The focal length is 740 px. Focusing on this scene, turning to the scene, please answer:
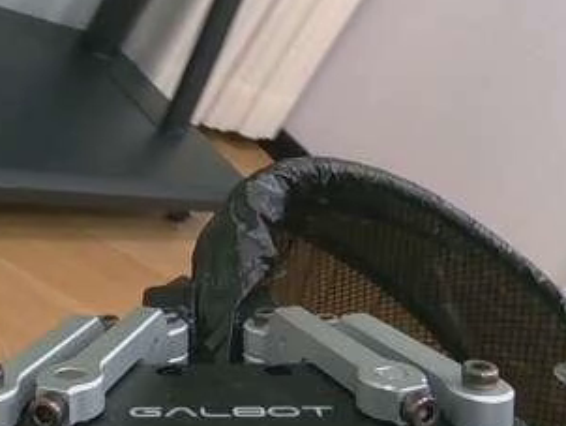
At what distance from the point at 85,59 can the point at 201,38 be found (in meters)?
0.202

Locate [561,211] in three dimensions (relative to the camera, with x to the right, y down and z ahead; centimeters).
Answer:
(41.6, -0.7, 120.1)

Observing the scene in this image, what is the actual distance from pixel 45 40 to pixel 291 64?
0.496 m

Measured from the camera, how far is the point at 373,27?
4.519ft

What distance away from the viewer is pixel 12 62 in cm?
87.5

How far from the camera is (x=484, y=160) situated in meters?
1.267

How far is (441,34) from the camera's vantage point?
1.309m

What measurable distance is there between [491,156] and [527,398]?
100.5 cm

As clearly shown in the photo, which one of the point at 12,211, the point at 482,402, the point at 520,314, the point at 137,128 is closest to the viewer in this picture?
the point at 482,402

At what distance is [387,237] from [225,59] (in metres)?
0.978

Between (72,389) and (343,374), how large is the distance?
56 millimetres

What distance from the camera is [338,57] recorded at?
1422 mm

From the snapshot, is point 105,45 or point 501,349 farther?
point 105,45

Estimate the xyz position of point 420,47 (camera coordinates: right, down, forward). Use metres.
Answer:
(0.240, -0.293, 1.328)

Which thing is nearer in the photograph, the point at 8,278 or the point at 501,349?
the point at 501,349

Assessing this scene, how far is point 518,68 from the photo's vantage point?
1.238m

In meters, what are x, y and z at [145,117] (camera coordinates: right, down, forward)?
(-0.190, -0.132, 1.000)

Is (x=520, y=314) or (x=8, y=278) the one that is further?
(x=8, y=278)

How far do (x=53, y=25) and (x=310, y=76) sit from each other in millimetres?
522

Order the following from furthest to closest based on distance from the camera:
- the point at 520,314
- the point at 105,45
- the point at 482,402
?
the point at 105,45, the point at 520,314, the point at 482,402

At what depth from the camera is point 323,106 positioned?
4.721 ft

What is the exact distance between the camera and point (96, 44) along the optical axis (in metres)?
1.074

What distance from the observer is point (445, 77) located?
4.279 ft
